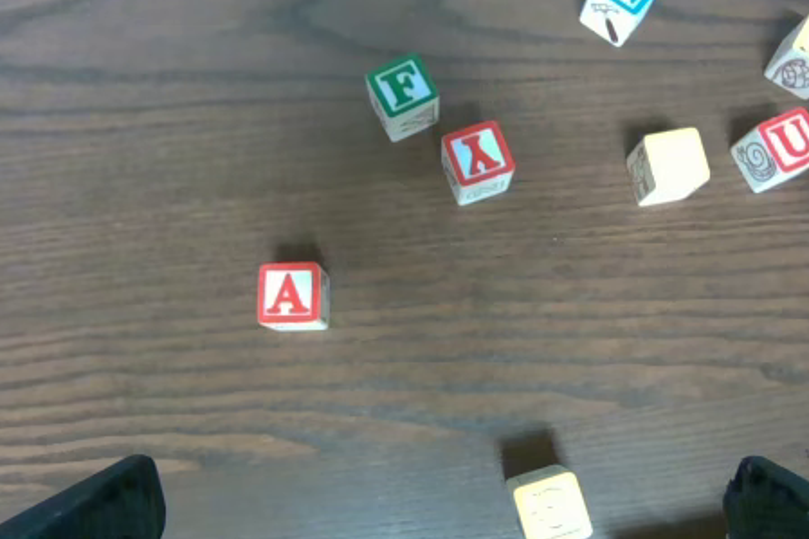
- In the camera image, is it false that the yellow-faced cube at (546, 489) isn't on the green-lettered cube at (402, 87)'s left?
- no
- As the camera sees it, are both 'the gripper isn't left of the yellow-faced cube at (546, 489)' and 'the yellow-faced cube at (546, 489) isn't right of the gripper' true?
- no
